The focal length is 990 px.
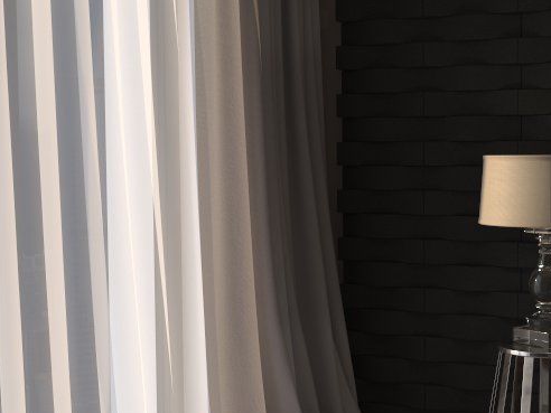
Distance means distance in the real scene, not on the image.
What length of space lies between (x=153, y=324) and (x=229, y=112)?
0.79m

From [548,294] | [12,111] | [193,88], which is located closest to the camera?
[12,111]

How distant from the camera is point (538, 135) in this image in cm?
370

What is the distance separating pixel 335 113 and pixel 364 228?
0.52m

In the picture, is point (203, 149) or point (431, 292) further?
point (431, 292)

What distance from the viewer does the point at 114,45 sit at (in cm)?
288

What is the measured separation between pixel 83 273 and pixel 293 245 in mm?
1312

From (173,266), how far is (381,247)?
3.64 ft

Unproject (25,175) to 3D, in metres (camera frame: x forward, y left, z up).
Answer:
(2.57, 0.59, 0.08)

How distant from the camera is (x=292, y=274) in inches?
151

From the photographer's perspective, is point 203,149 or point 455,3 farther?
point 455,3

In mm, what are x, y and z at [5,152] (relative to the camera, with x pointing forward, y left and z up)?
(2433, 603, 123)

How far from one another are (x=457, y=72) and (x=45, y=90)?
5.94ft

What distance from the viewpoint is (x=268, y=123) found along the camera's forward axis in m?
3.70

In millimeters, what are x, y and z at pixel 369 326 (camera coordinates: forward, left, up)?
(4116, -385, -499)

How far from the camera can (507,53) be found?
3.73m

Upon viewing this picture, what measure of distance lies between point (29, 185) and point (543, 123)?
1.96 meters

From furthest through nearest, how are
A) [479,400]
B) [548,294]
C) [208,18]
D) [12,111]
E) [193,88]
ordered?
[479,400] → [193,88] → [208,18] → [548,294] → [12,111]

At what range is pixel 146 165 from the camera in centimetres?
307

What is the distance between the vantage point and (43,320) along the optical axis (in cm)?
261

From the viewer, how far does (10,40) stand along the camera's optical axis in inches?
100.0

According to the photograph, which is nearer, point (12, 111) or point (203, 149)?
point (12, 111)

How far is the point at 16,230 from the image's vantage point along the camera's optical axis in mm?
2587
